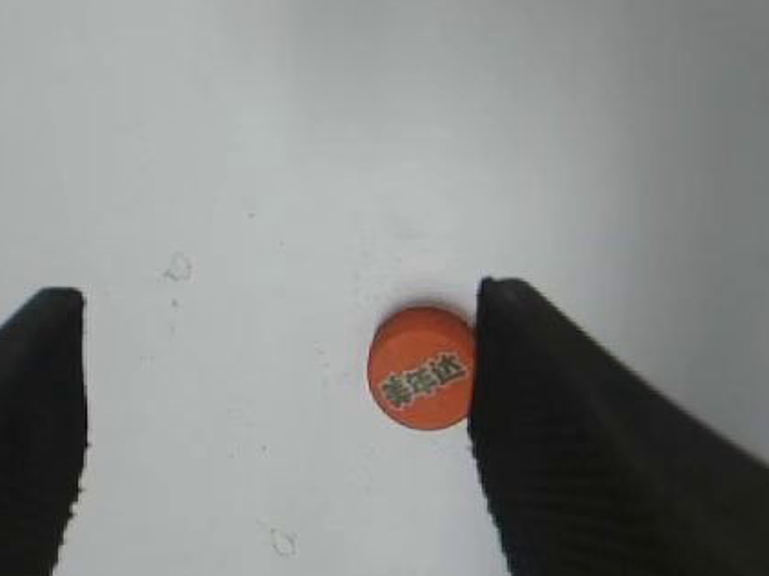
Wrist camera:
(1) How much more must the gripper move forward for its fingers to be level with the orange cap at pixel (x=420, y=369), in centimeters?
Solution: 8.5 cm
(2) how far is the orange cap at pixel (x=420, y=369) off the gripper centerline, left or right, in centimeters?
Solution: right: 3.7 cm
(3) How far above or below the gripper's pointing line does the orange cap at pixel (x=420, y=369) sit in the in-hand camera, in centimeters?
Solution: down: 6.9 cm
